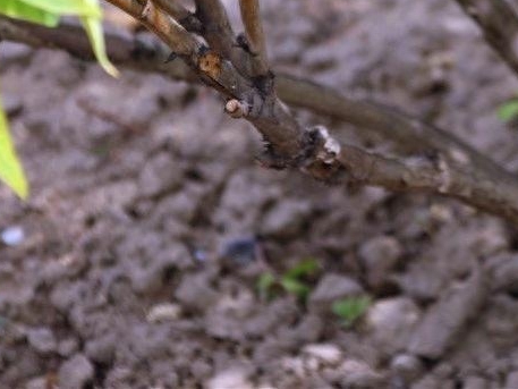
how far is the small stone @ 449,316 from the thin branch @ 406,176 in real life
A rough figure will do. 17 centimetres
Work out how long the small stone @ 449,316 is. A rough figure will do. 5 centimetres
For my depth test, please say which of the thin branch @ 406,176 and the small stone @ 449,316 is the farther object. The small stone
